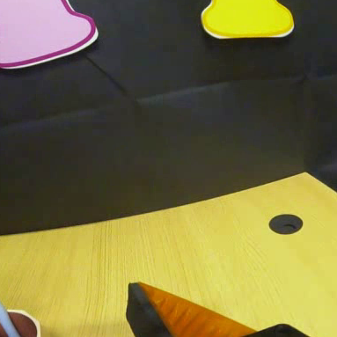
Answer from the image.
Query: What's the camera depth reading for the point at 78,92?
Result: 0.353 m
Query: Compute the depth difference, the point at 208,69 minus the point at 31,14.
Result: 0.107 m
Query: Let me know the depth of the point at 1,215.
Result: 0.430 m
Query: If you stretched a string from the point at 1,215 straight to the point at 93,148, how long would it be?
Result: 0.226 m
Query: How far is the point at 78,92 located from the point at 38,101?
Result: 0.058 m
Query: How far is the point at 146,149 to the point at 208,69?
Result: 0.162 m
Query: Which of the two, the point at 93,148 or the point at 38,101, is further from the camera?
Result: the point at 93,148
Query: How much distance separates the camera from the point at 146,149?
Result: 0.424 m
